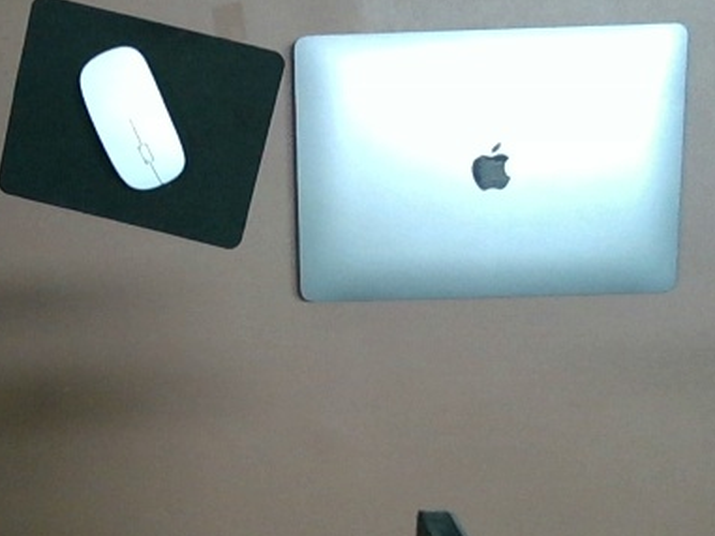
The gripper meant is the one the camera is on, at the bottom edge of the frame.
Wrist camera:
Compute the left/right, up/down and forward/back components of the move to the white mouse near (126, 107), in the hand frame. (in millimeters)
Relative to the gripper's fingertips, the white mouse near (126, 107) is positioned 87 mm left, 141 mm up and 412 mm forward.
